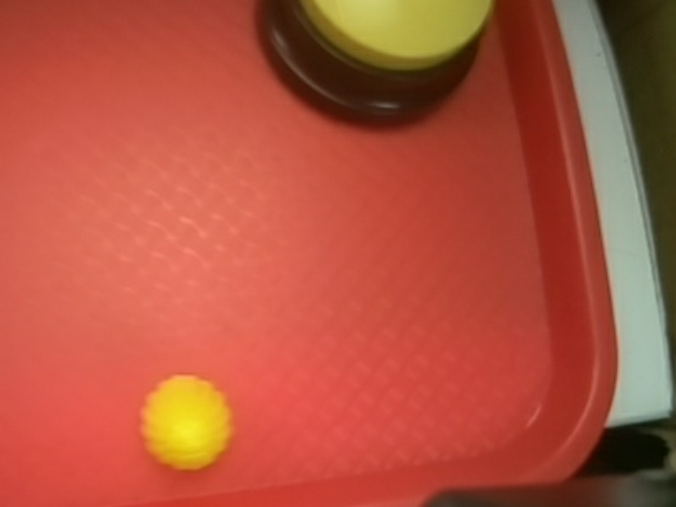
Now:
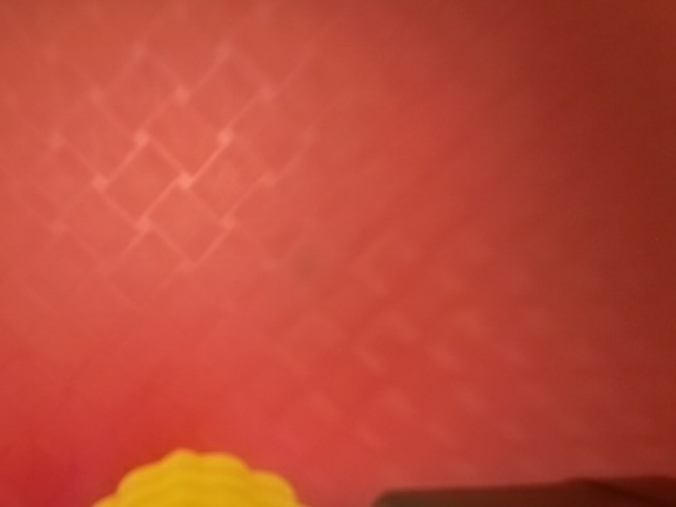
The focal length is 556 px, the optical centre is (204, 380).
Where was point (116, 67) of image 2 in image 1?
[148, 239]
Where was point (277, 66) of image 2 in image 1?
[214, 232]
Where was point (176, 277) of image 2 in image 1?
[179, 322]
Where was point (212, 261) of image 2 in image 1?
[193, 314]
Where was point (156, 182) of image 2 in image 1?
[168, 284]
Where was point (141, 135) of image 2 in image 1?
[160, 266]
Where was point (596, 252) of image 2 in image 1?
[366, 294]
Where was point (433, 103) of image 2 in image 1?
[283, 239]
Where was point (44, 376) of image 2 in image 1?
[127, 367]
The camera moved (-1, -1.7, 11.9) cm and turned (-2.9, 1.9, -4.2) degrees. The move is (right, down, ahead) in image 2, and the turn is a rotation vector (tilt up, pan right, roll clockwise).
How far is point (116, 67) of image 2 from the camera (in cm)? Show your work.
Match in image 1: (148, 239)
Lens distortion: too large to triangulate
Depth ~ 8.1 cm
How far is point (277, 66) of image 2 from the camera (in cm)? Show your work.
Match in image 1: (214, 232)
Lens distortion: too large to triangulate
Depth ~ 8.4 cm
